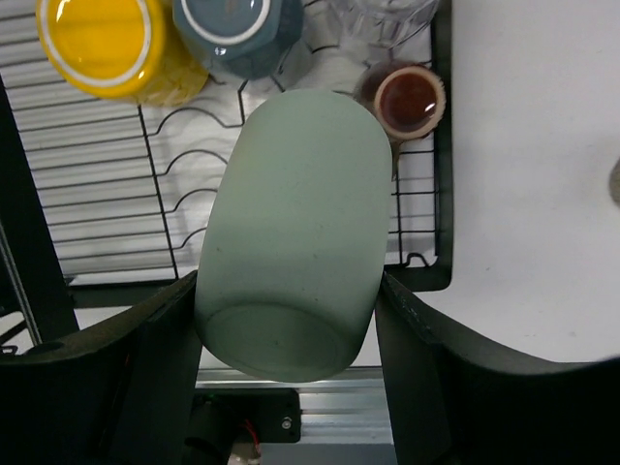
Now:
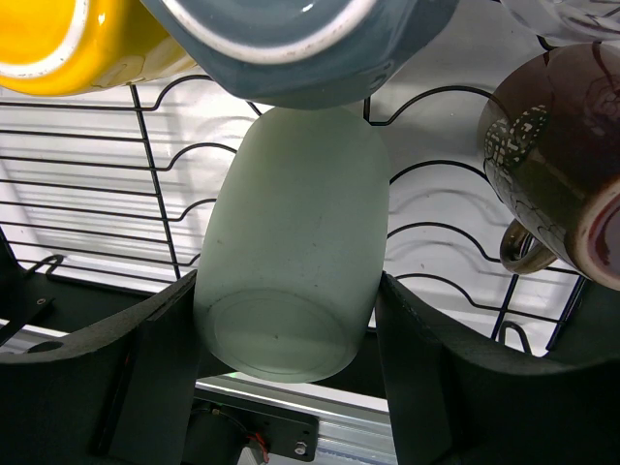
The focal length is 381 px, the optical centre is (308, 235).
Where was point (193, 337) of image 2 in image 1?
on the gripper
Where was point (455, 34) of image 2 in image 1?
[328, 67]
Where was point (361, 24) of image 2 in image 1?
[264, 21]
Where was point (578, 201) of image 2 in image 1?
[375, 98]
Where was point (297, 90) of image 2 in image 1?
[245, 51]
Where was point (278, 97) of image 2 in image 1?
[237, 56]
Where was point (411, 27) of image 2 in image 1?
[282, 24]
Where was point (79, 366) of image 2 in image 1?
on the gripper
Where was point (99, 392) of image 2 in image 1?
on the gripper
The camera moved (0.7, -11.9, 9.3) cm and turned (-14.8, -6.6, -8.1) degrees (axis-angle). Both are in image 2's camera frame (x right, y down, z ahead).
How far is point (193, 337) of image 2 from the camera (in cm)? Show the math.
In image 1: it moves with the camera, so can't triangulate
Estimated depth ≈ 12.2 cm
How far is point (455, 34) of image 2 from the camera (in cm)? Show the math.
In image 1: (328, 67)
Lens distortion: small
Corrected for the turn = (328, 67) rotated by (14.8, 6.6, 8.1) degrees = (416, -64)
Shift in y = -64 − 34 = -98 px
Pixels from centre = -64 − 235 = -299 px
Depth = (focal length × move down − pixels from centre × move ahead) / shift = (381 × (-11.9) − (-299) × 9.3) / (-98) = (-4533.9 − (-2780.7)) / (-98) = -1753.2 / (-98) = 17.9 cm
